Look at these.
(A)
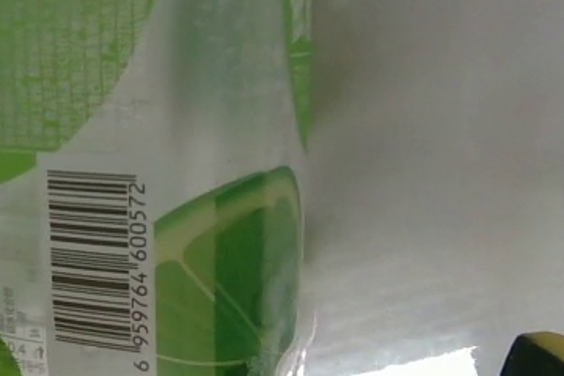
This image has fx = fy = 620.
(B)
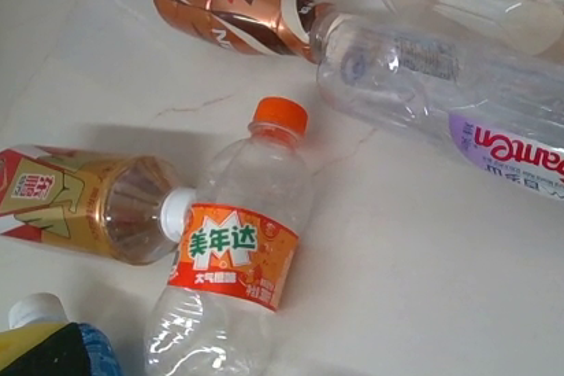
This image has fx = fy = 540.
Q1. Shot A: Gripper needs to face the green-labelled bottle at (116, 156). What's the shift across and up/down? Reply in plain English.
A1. The planar move that aligns the end effector with the green-labelled bottle at (116, 156) is 1.3 centimetres to the left and 3.3 centimetres up.

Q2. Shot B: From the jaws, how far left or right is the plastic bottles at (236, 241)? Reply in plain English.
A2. Centering the tool tip on the plastic bottles at (236, 241) calls for a sideways translation of 5.3 centimetres to the left.

